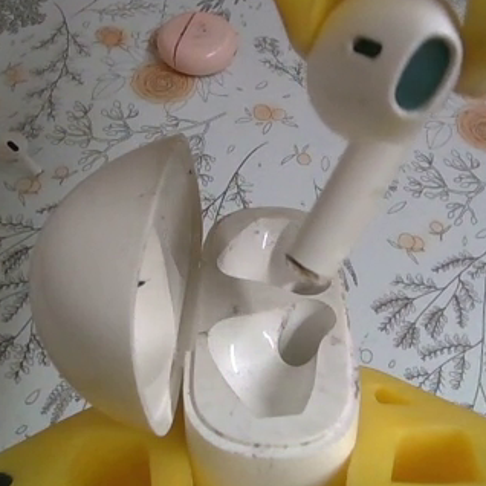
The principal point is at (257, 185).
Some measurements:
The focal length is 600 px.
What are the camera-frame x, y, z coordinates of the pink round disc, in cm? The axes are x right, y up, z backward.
(-3.6, 9.0, -36.7)
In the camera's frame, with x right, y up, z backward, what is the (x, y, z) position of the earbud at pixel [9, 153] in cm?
(-13.0, 1.7, -31.1)
